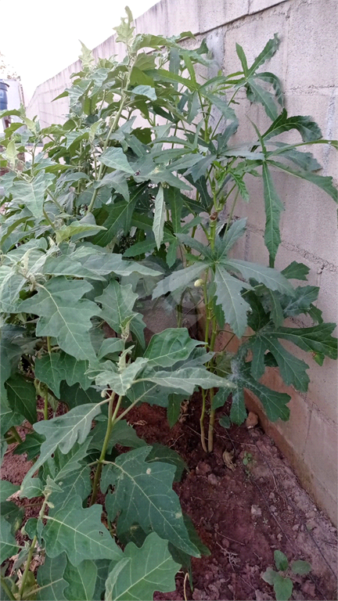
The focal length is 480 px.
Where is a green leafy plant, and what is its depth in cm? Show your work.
Location: (282, 578)
Opposite edges: (275, 597), (297, 559)
Size in the image = √((297 − 275)² + (597 − 559)²) = 44 px
True size ≈ 10.5 cm
Distance from the camera = focal length × true size / size in the image = 480 × 10.5 / 44 = 114.5 cm
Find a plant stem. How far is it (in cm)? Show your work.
Location: (105, 444)
Opposite edges: (90, 506), (114, 393)
Size in the image = √((114 − 90)² + (506 − 393)²) = 116 px
True size ≈ 22.8 cm
Distance from the camera = focal length × true size / size in the image = 480 × 22.8 / 116 = 94.3 cm
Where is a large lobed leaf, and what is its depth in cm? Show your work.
Location: (145, 498)
Opposite edges: (115, 461), (195, 556)
Size in the image = √((195 − 115)² + (556 − 461)²) = 124 px
True size ≈ 24.4 cm
Distance from the camera = focal length × true size / size in the image = 480 × 24.4 / 124 = 94.5 cm
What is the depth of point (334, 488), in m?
1.27
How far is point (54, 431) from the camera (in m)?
0.90
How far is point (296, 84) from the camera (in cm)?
118.9
